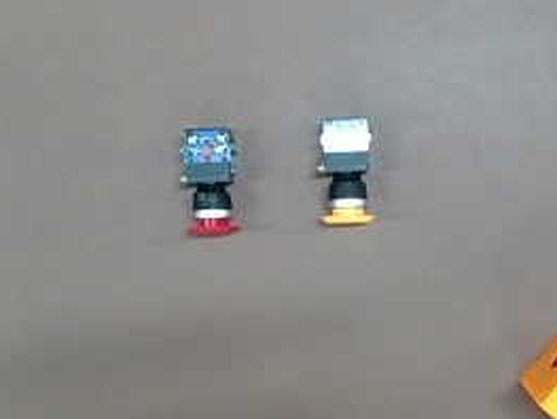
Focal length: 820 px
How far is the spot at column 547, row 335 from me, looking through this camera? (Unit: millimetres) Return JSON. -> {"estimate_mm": 620}
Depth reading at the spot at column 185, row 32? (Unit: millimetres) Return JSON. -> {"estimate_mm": 633}
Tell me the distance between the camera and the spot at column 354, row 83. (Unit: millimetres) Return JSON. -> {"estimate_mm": 624}
